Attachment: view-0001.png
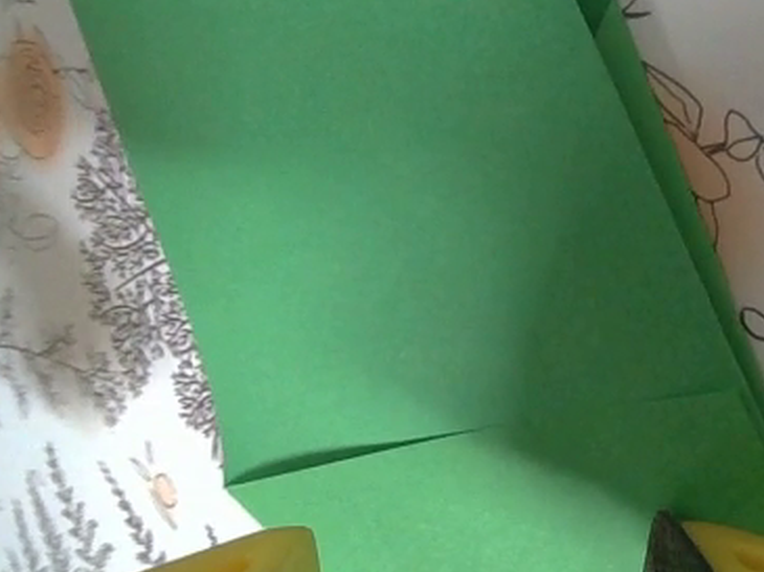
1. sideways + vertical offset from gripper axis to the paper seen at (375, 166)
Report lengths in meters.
0.02 m to the left, 0.03 m up
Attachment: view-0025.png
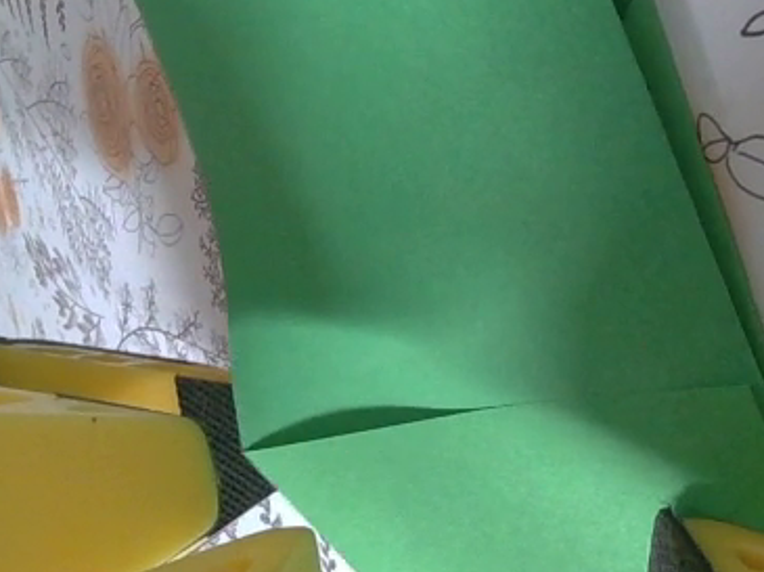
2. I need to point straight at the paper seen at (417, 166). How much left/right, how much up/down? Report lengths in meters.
0.01 m to the left, 0.04 m up
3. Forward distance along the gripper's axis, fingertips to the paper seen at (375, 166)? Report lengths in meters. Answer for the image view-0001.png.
approx. 0.04 m
